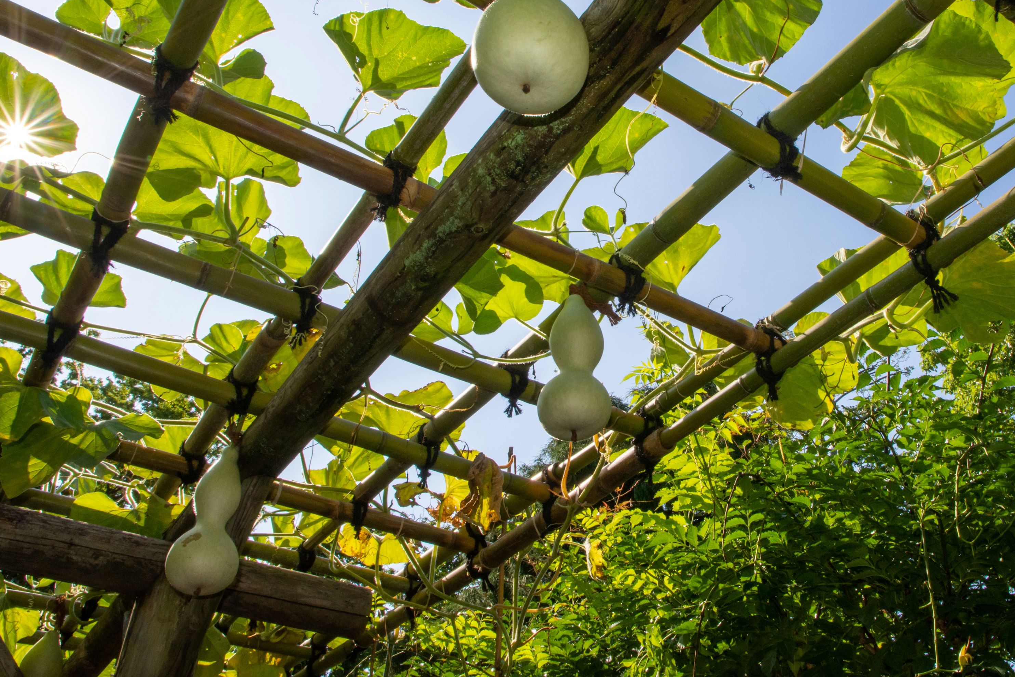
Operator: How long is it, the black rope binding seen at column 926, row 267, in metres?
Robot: 0.148 metres
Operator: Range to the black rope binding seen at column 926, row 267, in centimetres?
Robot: 130.6 centimetres
